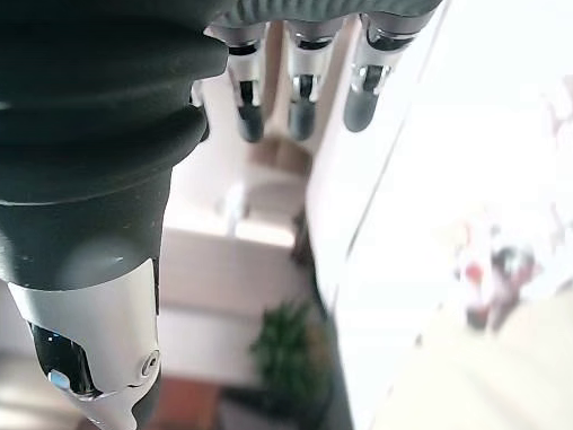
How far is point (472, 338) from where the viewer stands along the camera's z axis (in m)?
0.547

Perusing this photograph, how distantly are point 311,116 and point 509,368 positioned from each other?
488mm

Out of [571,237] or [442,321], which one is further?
[442,321]

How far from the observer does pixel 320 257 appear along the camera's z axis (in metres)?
1.269

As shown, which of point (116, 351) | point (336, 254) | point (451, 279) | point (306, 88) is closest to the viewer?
point (116, 351)

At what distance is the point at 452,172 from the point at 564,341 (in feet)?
1.047

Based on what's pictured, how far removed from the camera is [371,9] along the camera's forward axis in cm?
9.1

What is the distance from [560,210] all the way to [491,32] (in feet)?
1.176

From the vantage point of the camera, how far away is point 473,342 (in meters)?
0.544

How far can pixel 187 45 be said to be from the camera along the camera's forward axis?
0.062 metres

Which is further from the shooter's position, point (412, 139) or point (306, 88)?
point (412, 139)

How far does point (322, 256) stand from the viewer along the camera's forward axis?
49.44 inches

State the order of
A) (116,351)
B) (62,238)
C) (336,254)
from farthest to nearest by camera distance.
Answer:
(336,254) > (116,351) > (62,238)

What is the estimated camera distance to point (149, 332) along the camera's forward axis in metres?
0.092

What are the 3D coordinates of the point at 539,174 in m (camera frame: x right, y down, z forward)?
(0.315, -0.050, 0.478)

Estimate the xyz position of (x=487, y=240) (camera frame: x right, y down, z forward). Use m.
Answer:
(0.290, 0.038, 0.543)

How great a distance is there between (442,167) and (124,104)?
70.9 cm

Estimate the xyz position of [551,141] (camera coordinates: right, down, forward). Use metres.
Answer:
(0.322, -0.089, 0.470)

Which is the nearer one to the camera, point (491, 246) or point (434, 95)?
point (491, 246)

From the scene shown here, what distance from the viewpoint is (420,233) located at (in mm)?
722

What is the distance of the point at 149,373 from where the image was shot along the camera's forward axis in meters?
0.105

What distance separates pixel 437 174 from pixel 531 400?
1.287 feet

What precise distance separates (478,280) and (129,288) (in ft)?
1.880
